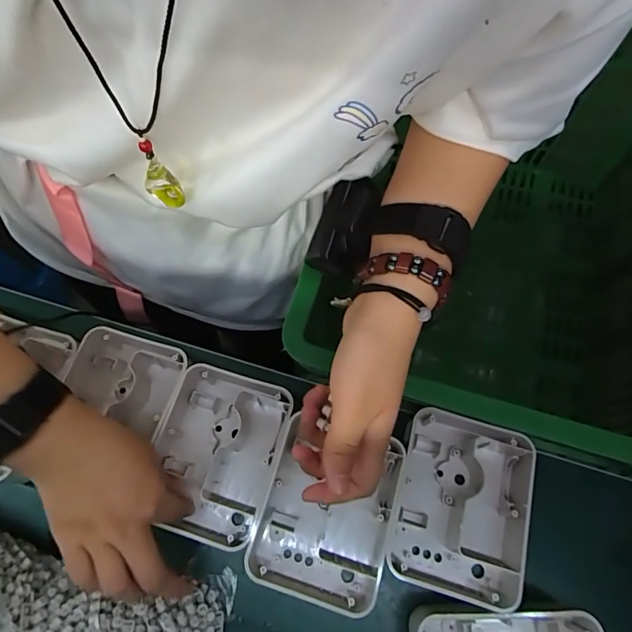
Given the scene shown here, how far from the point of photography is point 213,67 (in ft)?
0.547

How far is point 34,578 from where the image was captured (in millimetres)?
306

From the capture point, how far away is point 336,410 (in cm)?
23.6

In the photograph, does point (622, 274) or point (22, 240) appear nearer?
point (22, 240)

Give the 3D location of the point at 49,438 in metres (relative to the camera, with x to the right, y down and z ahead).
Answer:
(-0.158, 0.072, 0.258)

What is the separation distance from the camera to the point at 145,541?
11.28 inches

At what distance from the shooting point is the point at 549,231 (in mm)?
878

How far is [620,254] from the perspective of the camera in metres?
0.739

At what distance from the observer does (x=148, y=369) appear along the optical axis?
0.409 metres

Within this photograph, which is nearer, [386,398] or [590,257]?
[386,398]

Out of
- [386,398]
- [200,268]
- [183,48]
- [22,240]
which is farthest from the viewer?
[22,240]

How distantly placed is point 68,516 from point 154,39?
0.267 m

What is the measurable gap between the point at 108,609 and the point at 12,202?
1.089 ft

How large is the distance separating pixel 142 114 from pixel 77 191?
14.2 centimetres

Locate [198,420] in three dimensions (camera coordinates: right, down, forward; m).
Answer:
(-0.106, 0.094, 0.393)

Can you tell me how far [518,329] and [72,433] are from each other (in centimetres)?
76.1

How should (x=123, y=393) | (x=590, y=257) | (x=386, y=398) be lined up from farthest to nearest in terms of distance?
(x=590, y=257) → (x=123, y=393) → (x=386, y=398)

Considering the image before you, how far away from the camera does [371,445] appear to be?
0.812ft

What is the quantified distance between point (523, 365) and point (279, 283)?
561mm

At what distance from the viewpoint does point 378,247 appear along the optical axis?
0.911 ft

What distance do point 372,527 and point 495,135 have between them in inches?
11.92

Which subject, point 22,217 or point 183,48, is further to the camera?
point 22,217

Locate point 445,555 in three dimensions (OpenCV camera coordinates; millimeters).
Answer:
(104, 193, 351)
